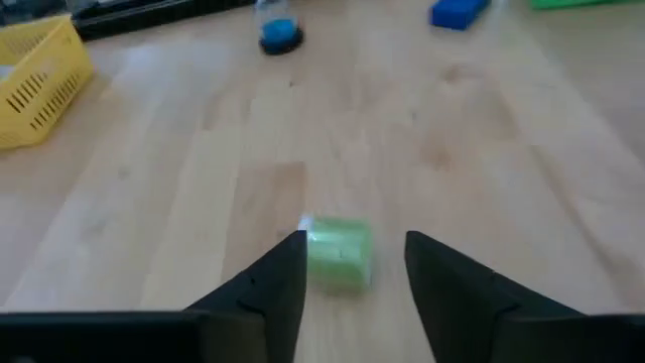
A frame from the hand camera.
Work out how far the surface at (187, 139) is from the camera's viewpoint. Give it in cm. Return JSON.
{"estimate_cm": 25.9}
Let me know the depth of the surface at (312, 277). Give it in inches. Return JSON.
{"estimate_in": 6.5}
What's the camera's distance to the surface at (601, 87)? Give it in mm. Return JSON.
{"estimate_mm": 207}
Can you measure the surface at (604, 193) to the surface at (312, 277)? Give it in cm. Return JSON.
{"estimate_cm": 15.4}
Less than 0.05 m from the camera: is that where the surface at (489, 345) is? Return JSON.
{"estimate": false}
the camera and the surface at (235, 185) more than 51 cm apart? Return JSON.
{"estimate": false}
